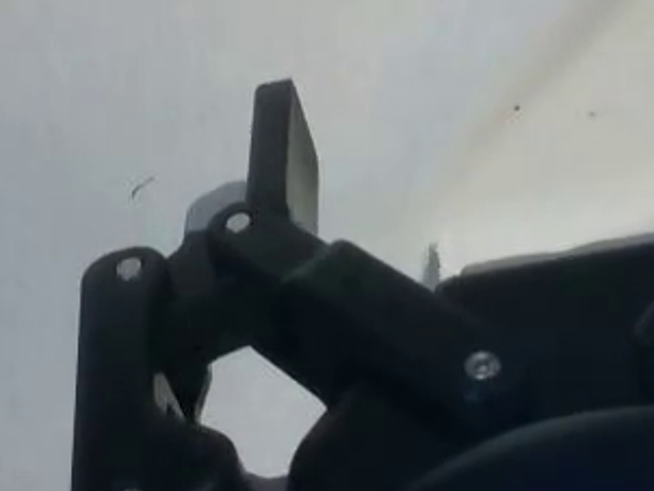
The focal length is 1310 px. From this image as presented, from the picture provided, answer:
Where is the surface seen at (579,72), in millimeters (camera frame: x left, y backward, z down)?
(-118, -613, -81)

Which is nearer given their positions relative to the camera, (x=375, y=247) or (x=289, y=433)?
(x=375, y=247)

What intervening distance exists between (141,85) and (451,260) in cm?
18.2

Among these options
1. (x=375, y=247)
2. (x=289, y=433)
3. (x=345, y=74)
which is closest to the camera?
(x=345, y=74)

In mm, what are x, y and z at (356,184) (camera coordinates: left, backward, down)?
(-14, -649, -30)

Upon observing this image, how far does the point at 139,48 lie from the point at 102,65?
20mm

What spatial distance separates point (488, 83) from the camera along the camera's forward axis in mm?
615

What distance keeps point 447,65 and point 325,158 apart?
2.98 inches

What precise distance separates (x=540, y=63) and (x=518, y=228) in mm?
94

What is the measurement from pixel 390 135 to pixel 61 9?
0.163 metres

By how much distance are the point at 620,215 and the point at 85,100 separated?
27.0 centimetres

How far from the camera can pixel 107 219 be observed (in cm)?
66.2

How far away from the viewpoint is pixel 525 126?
63.0 centimetres

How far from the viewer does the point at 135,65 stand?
610 mm

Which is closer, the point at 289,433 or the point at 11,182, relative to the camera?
the point at 11,182

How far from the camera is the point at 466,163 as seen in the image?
642mm

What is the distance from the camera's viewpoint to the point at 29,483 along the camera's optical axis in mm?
773

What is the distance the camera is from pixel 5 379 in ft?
2.381

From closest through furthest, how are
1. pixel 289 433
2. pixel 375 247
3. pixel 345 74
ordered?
pixel 345 74, pixel 375 247, pixel 289 433

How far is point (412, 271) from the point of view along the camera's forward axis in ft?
2.235

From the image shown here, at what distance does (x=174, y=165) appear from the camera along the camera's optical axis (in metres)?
0.643

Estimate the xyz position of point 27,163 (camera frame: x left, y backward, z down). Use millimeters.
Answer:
(145, -642, -40)
